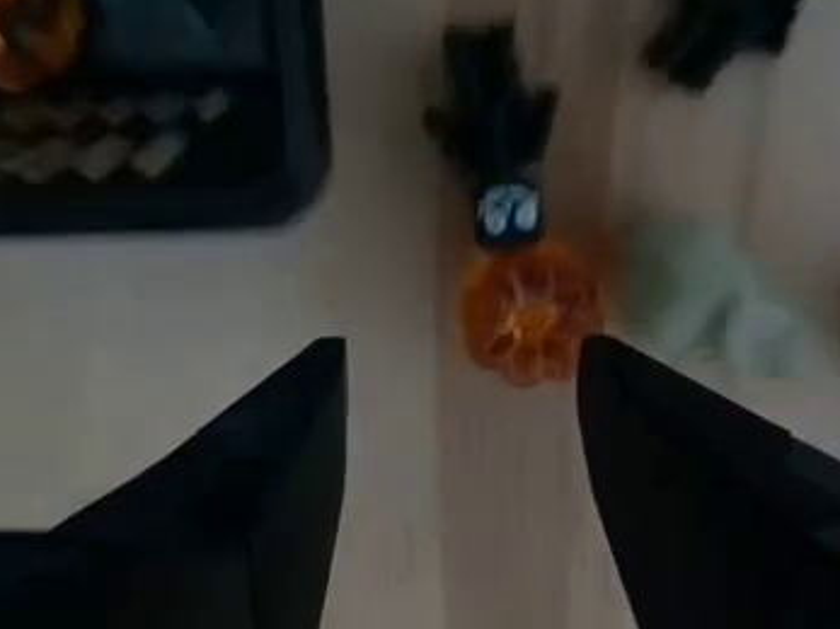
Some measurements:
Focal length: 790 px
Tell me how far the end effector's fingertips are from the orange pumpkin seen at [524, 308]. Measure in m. 0.023 m.
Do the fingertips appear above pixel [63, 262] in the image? No.
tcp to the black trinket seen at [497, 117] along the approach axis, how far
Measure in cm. 2.1 cm.
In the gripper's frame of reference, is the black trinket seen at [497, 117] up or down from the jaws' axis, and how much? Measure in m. Up: 0.031 m.
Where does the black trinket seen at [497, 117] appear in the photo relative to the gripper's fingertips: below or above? Above.
